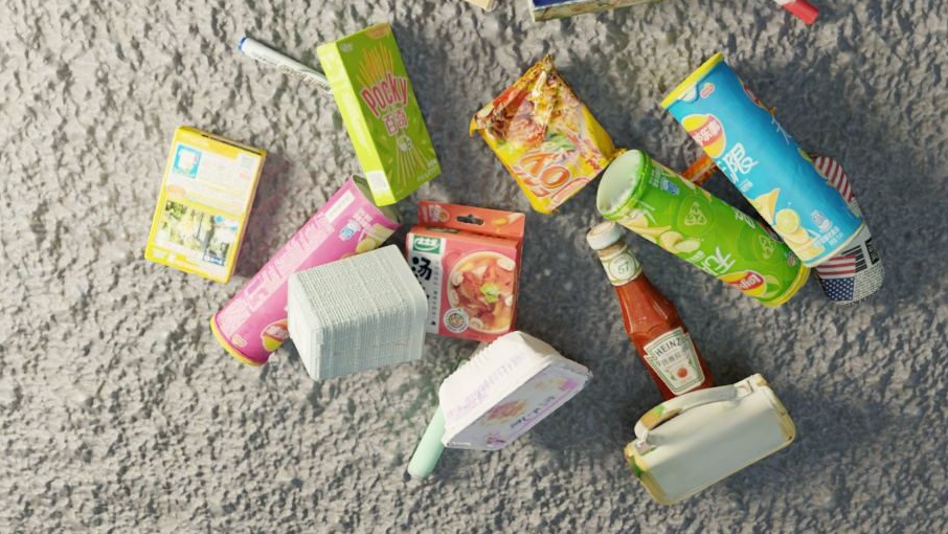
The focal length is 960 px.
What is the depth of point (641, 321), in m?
0.952
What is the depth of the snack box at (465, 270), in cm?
96.1
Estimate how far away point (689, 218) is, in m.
0.895
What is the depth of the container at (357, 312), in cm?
91.3
